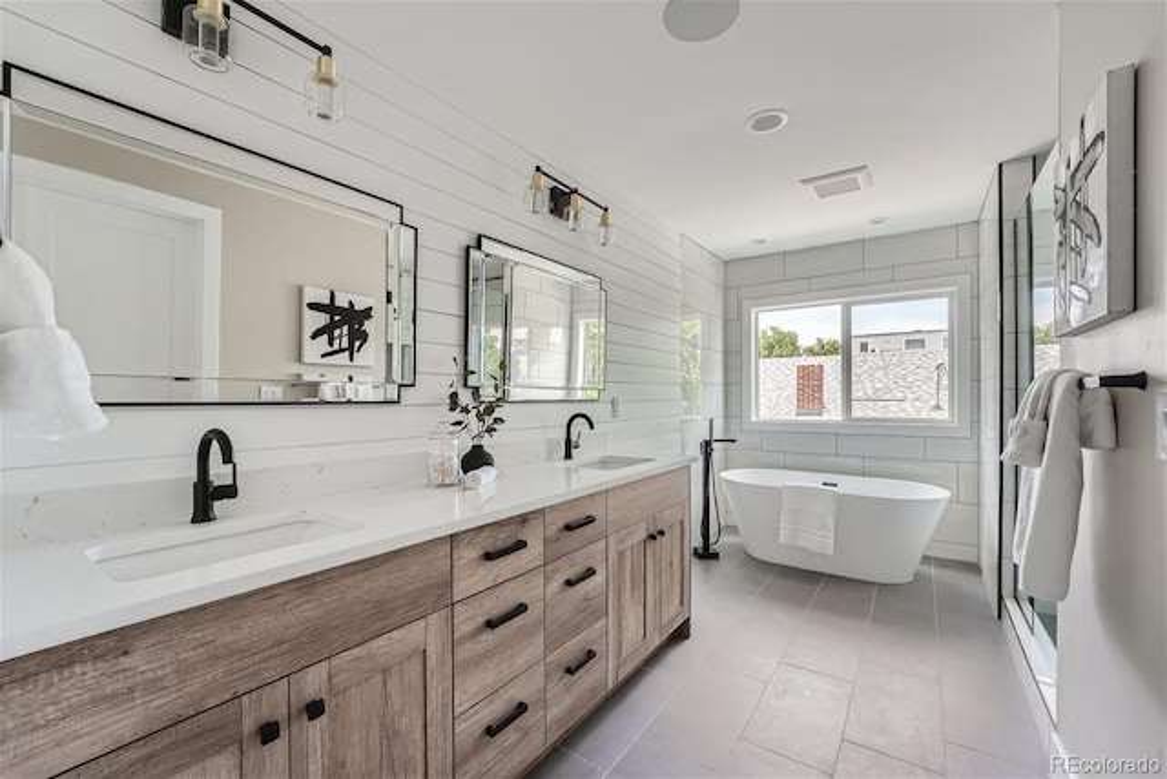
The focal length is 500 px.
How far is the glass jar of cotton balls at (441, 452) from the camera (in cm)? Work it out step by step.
Edges: (444, 425), (443, 487)
Physical span ≈ 22.4 cm
Span in the image = √((444 − 443)² + (487 − 425)²) = 62 px
Depth = focal length × physical span / span in the image = 500 × 22.4 / 62 = 180.6 cm
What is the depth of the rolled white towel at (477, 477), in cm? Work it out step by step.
Edges: (462, 483), (497, 471)
Physical span ≈ 13.6 cm
Span in the image = √((497 − 462)² + (483 − 471)²) = 37 px
Depth = focal length × physical span / span in the image = 500 × 13.6 / 37 = 183.8 cm
